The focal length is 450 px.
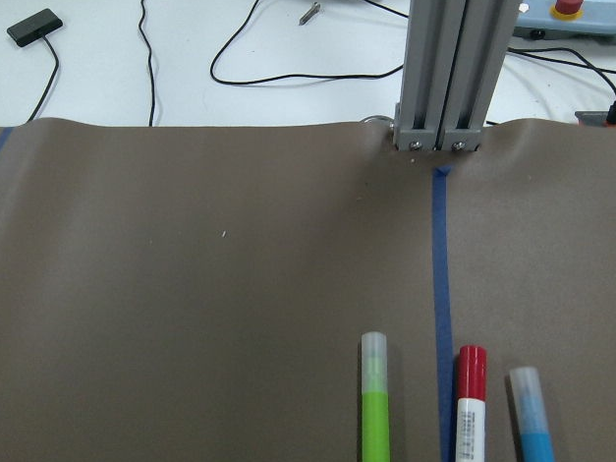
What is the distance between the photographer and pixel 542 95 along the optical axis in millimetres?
543

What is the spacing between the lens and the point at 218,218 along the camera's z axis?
0.377 m

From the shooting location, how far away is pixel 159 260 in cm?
36.3

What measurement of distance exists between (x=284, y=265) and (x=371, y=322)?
7.9 cm

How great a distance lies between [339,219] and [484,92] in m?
0.143

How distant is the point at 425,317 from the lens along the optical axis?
31.6 centimetres

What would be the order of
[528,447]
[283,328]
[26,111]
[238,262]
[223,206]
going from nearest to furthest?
[528,447], [283,328], [238,262], [223,206], [26,111]

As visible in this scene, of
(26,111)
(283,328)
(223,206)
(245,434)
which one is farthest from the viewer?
(26,111)

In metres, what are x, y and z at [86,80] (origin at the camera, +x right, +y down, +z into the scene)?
(-0.319, -0.218, 0.652)

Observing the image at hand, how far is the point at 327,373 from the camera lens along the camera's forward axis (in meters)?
0.305

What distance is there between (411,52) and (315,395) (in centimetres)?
23.5

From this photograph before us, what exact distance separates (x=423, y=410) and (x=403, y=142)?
205 millimetres

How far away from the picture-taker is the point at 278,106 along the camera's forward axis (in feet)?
1.919

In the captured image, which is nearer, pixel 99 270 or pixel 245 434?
pixel 245 434

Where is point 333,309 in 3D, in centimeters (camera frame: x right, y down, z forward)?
(1.8, 5.6, 32.7)

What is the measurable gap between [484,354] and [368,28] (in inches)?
19.88

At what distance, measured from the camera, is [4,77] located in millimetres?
675

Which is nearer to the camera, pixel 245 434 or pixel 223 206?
pixel 245 434

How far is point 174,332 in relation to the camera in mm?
331

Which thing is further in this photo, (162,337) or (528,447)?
(162,337)

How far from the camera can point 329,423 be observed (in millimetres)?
289

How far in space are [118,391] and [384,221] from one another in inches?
9.02

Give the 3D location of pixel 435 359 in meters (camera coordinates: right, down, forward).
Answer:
(0.085, 0.085, 0.301)
